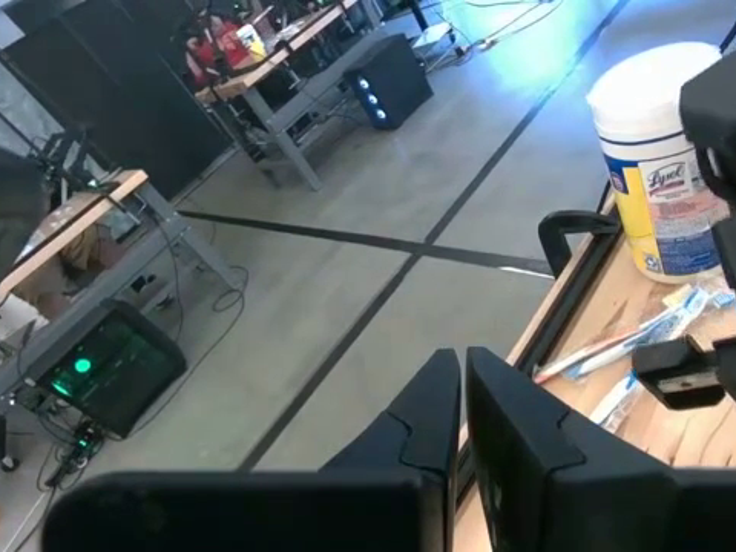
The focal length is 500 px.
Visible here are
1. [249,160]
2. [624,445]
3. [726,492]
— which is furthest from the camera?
[249,160]

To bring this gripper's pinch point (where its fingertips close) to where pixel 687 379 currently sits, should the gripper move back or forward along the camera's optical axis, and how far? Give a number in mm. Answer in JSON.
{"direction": "forward", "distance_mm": 154}

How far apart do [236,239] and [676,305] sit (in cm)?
359.5

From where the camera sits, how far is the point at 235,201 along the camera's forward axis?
446.5 centimetres

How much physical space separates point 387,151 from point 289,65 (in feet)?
3.089

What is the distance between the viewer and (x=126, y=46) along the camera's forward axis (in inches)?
196.44

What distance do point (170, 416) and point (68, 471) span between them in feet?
2.078

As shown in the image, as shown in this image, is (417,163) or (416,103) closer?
(417,163)

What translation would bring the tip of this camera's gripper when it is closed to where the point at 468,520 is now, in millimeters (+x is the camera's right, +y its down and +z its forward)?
(69, 198, 325)

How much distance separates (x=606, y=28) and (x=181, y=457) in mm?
3538

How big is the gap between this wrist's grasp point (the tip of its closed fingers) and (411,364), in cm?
184.2

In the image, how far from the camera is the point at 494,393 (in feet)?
0.260

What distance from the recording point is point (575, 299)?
20.93 inches

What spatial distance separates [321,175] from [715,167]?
3724 mm

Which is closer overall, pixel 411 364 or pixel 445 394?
pixel 445 394

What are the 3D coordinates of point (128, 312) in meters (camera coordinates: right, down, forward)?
(-1.207, 0.183, 2.639)

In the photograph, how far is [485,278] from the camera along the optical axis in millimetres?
2037

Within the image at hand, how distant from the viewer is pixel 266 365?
96.33 inches

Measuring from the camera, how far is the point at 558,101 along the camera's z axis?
2.769 metres

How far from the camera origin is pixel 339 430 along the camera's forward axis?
1.879 m

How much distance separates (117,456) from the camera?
2560mm

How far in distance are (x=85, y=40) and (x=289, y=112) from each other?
2656mm

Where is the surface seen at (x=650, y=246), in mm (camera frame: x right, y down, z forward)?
(282, -30, 467)

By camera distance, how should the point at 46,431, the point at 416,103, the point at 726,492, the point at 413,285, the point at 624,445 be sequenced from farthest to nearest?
1. the point at 416,103
2. the point at 46,431
3. the point at 413,285
4. the point at 624,445
5. the point at 726,492

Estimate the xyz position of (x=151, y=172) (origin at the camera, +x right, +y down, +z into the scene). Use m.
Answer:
(-2.198, -1.058, 5.310)

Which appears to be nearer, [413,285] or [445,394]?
[445,394]

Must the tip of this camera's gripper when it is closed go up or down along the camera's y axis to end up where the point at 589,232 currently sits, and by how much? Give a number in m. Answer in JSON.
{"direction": "up", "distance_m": 0.073}
